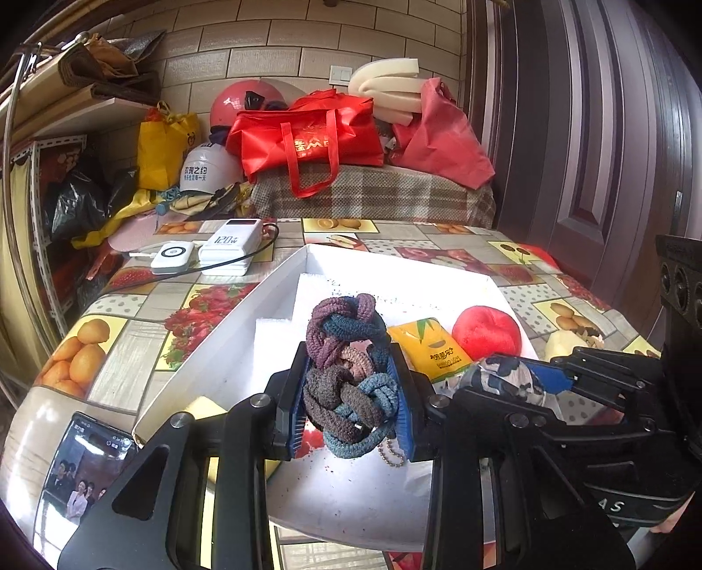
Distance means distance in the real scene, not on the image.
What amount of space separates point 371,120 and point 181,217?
597 mm

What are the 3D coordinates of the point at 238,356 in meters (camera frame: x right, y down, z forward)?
(-0.092, 0.059, 0.210)

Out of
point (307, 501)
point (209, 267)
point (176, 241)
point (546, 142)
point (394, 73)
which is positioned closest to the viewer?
point (307, 501)

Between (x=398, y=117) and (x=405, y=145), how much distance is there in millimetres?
100

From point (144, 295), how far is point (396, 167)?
2.388 feet

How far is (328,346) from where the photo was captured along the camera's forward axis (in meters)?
0.102

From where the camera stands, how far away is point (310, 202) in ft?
2.284

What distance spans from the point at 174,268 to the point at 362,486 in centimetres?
34.7

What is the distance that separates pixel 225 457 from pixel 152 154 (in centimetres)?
86.5

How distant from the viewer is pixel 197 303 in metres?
0.277

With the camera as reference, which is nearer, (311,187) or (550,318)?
(550,318)

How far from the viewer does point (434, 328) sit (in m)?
0.224

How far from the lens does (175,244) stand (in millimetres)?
383

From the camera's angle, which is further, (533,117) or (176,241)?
(533,117)

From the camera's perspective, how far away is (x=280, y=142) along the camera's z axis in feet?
1.944

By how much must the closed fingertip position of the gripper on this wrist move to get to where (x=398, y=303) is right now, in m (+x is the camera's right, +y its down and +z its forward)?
(0.061, -0.015, 0.188)

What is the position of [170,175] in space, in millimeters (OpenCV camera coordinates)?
(-542, -342, 646)

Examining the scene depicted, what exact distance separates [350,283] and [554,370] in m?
0.264

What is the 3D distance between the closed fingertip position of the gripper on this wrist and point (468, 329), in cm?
12.8

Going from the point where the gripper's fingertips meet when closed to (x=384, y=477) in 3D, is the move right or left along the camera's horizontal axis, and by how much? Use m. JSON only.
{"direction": "right", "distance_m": 0.022}

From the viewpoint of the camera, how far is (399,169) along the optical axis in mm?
731

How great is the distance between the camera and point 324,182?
0.631 meters

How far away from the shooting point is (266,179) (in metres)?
0.647

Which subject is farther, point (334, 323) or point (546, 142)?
point (546, 142)

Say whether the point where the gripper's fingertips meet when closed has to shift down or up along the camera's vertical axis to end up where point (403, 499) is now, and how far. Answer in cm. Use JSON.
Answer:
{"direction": "down", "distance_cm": 8.9}

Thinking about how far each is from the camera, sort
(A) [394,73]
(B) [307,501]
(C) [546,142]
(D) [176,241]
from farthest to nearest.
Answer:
(C) [546,142], (A) [394,73], (D) [176,241], (B) [307,501]

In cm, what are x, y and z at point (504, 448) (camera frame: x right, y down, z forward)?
(4.6, 4.7, 5.8)
